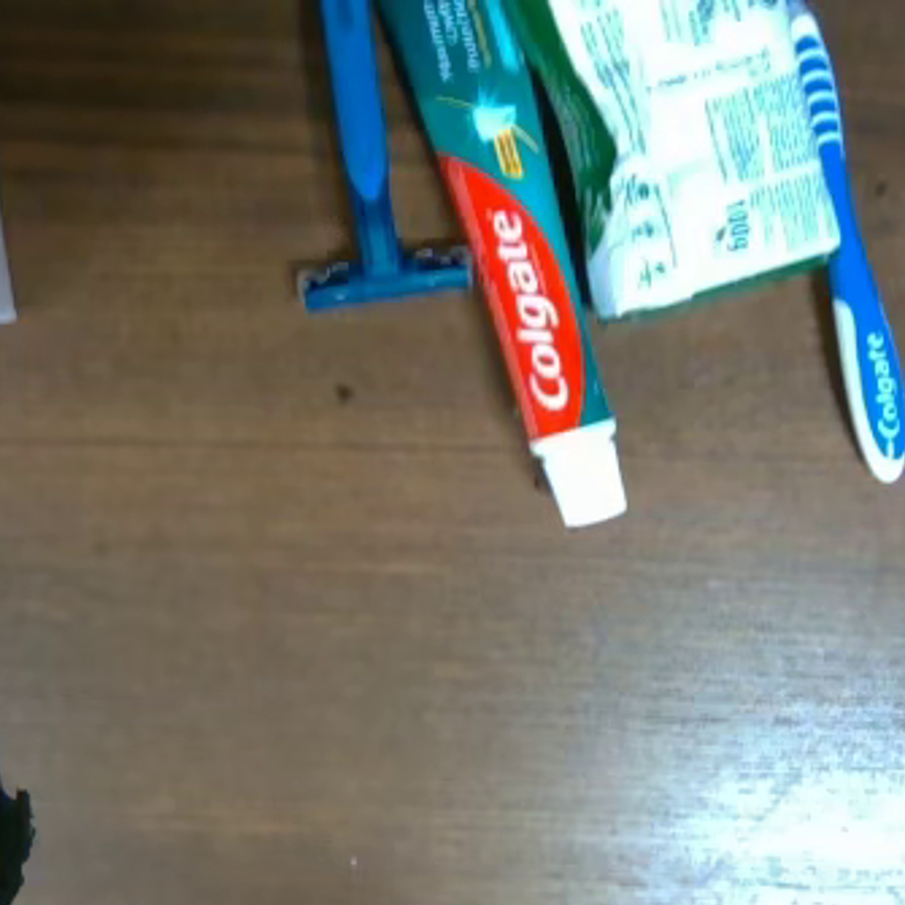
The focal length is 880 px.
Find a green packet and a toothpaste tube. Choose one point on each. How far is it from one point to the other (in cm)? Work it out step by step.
Green packet: pixel (671, 79), depth ≈ 18.6 cm
Toothpaste tube: pixel (557, 409), depth ≈ 20.5 cm
Offset in the image plane ≈ 7.2 cm
Depth offset = 20.5 - 18.6 = 1.9 cm
Straight-line distance = √(offset in the image plane² + depth offset²) = √(7.2² + 1.9²) = 7.4 cm
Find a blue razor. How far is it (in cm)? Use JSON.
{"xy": [395, 274], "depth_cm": 21.2}
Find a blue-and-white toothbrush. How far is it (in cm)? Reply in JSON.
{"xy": [863, 328], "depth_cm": 21.3}
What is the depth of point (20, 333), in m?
0.226
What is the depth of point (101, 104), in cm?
21.9
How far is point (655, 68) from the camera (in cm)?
18.6
